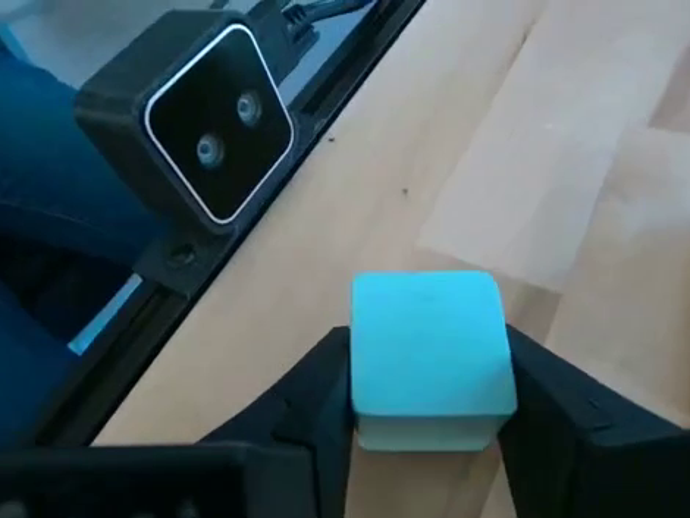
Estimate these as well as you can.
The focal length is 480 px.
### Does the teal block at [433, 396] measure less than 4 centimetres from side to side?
Yes.

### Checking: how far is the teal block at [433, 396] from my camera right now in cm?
Approx. 8.6 centimetres.

